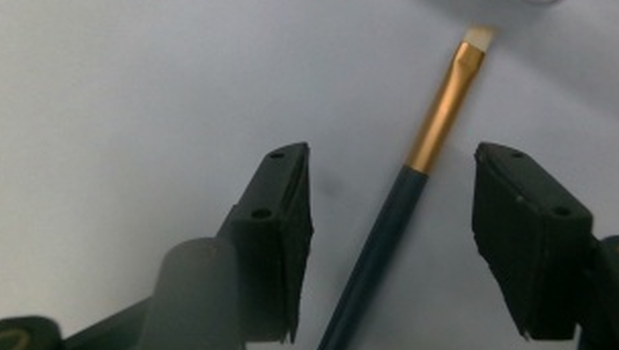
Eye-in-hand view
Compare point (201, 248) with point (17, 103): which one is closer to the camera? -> point (201, 248)
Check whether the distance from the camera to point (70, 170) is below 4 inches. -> no
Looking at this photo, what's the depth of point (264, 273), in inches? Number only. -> 2.8
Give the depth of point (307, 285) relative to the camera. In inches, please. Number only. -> 4.9
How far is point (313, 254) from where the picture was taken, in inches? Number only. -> 4.9
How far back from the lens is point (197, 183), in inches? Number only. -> 5.1
